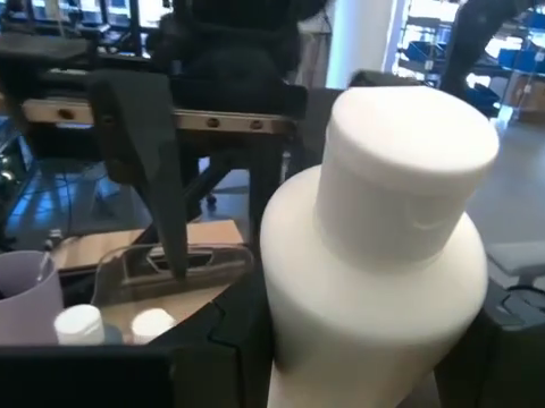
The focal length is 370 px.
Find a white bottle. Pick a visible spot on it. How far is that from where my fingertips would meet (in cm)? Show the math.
Where the fingertips would meet: at (339, 271), depth ≈ 11.0 cm
White bottle: at (375, 264), depth ≈ 6.9 cm
Forward = object depth - fingertip depth = 6.9 - 11.0 = -4.1 cm
Right of the fingertips ≈ 0.3 cm
Down from the fingertips ≈ -0.8 cm
Distance = sqrt(forward^2 + right^2 + down^2) = sqrt((-4.1)^2 + 0.3^2 + (-0.8)^2) = 4.2 cm
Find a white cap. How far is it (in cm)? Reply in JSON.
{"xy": [77, 323], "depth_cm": 24.6}
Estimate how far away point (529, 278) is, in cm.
83.8
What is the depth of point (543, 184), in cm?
357.5
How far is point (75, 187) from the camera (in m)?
2.447
